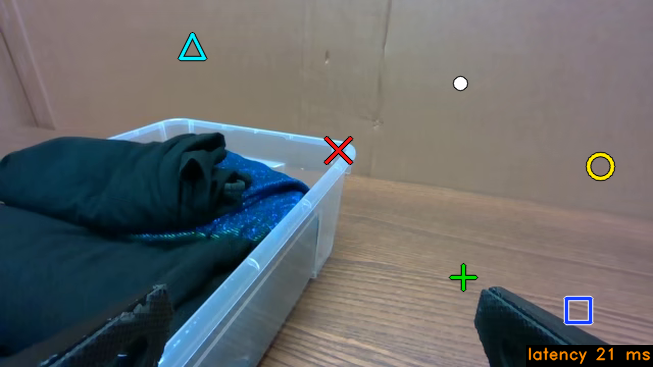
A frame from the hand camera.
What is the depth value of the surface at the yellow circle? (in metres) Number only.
0.529
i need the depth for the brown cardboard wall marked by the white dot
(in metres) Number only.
0.544
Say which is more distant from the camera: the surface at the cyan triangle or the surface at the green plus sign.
surface at the cyan triangle
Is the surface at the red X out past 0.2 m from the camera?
yes
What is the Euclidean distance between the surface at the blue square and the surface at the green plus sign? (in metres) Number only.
0.116
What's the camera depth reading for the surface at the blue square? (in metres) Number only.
0.347
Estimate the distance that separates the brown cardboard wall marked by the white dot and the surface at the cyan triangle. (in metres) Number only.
0.510
